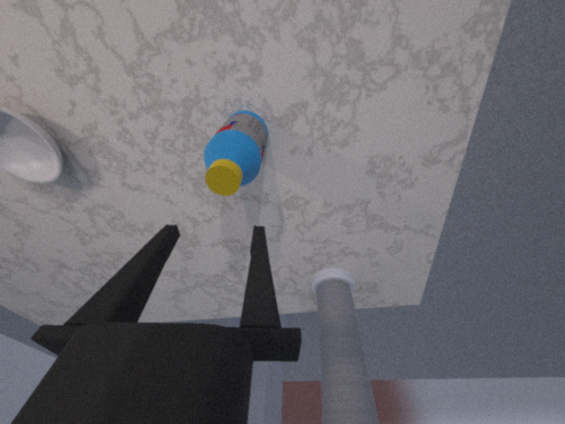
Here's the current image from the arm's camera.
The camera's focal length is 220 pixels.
Which is at a greater distance from the camera, pixel (255, 61) or the bottle located at (236, 153)? Answer in a sentence.
=> In terms of distance to the camera, between pixel (255, 61) and the bottle located at (236, 153) the larger belongs to pixel (255, 61).
Need depth of the bowl located at (27, 149) from the camera. Measure in cm. Round it. Answer in a sentence.
=> From the viewpoint of this photo, the bowl located at (27, 149) is 31 centimetres away.
How much is the distance from the bowl located at (27, 149) to the bottle located at (236, 153), in cm? Round it. Answer in a sentence.
=> A straight line from the bowl located at (27, 149) to the bottle located at (236, 153) would be 34 centimetres long.
Estimate depth: pixel (401, 297). Measure in cm. Round it. Tell me briefly.
=> Measured from the camera, pixel (401, 297) is 50 centimetres away.
